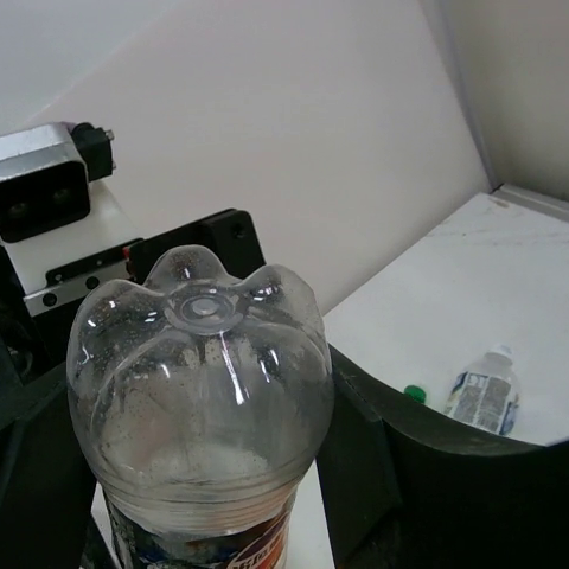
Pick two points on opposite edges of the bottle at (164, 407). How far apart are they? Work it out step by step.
Physical span ≈ 5.8 cm
Edge pixels: (71, 407), (332, 407)
Apparent span = 332 − 71 = 261 px
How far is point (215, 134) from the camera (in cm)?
69.1
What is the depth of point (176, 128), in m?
0.671
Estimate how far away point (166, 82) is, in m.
0.642
